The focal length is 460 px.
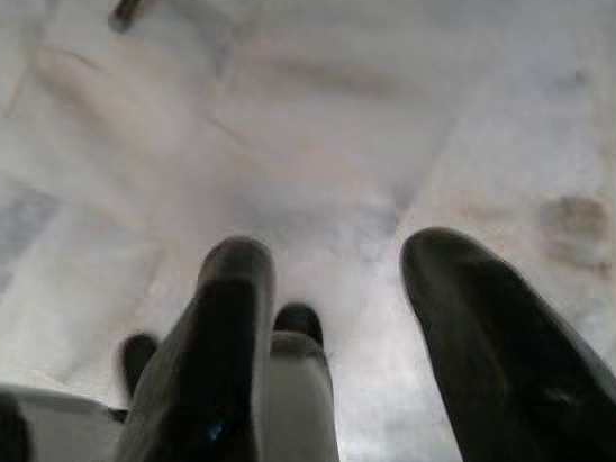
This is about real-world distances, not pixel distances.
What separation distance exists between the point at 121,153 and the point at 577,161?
635 millimetres

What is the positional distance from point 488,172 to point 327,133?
0.743 ft

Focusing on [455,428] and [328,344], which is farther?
[328,344]

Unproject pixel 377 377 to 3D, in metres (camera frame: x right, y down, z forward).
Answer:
(0.093, 0.197, 0.606)

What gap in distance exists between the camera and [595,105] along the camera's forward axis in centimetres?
62.9

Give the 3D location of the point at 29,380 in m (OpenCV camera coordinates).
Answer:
(-0.401, 0.216, 0.624)

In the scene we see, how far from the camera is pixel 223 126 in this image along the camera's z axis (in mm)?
641

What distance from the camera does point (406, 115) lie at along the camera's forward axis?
24.94 inches

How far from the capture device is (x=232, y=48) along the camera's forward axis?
0.649 metres

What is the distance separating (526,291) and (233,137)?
1.971 ft

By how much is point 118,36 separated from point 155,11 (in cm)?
6.6

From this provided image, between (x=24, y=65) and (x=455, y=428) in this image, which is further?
(x=24, y=65)

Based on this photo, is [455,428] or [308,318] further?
[308,318]

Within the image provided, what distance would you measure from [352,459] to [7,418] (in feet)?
1.449

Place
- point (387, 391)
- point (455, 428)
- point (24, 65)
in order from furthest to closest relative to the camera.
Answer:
1. point (24, 65)
2. point (387, 391)
3. point (455, 428)

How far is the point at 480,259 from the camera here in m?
0.083

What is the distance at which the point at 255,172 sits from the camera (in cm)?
63.4

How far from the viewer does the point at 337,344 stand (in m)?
0.611

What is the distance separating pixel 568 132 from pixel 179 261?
0.564 m

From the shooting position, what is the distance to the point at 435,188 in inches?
24.61

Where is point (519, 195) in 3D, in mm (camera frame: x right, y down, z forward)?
(287, -49, 624)

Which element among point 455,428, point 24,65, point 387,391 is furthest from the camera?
point 24,65

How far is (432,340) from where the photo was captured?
0.083 metres
